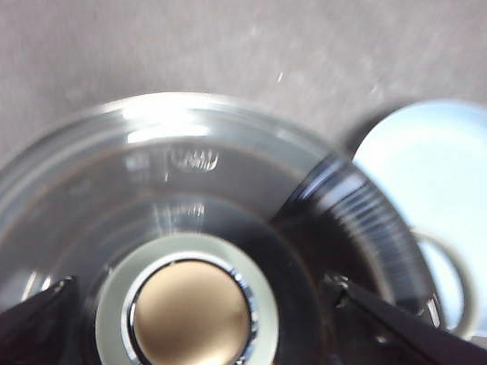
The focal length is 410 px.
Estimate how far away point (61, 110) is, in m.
0.371
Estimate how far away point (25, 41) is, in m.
0.392
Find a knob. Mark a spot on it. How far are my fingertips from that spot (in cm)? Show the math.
Where the fingertips would meet: pixel (201, 286), depth ~ 13.3 cm
Knob: pixel (190, 326), depth ~ 14.0 cm
Forward = object depth - fingertip depth = 14.0 - 13.3 = 0.7 cm
Right of the fingertips ~ -0.4 cm
Down from the fingertips ~ 1.5 cm
Total distance = sqrt(forward**2 + right**2 + down**2) = sqrt(0.7**2 + (-0.4)**2 + 1.5**2) = 1.7 cm
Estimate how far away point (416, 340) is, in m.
0.088
